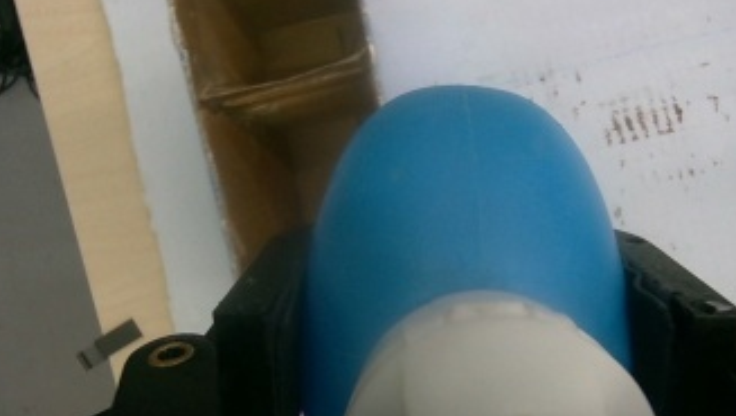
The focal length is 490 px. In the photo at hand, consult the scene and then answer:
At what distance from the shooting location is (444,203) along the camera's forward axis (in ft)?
0.255

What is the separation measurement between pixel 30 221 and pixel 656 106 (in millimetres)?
1304

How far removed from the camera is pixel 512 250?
7.3 centimetres

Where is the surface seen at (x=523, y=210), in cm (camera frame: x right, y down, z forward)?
(2.5, 0.0, 7.7)

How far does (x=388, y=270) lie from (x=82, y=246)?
49.9 centimetres

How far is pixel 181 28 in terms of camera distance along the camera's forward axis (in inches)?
11.27

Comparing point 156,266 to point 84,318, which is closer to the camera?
point 156,266

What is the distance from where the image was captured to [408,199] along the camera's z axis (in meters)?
0.080

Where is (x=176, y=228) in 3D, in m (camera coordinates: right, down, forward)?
(-0.176, 0.019, 0.466)

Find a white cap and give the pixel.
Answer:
(496,396)

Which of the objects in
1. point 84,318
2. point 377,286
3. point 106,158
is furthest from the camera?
point 84,318

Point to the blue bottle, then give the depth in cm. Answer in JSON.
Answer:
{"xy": [464, 225], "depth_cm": 7.5}

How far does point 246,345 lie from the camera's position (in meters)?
0.074

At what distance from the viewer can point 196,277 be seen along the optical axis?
465 millimetres

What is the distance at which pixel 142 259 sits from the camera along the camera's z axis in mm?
480

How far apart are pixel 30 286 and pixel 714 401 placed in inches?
55.77

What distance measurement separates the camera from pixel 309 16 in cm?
43.1

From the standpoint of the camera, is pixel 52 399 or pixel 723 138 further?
pixel 52 399

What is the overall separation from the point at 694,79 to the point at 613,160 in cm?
10.1
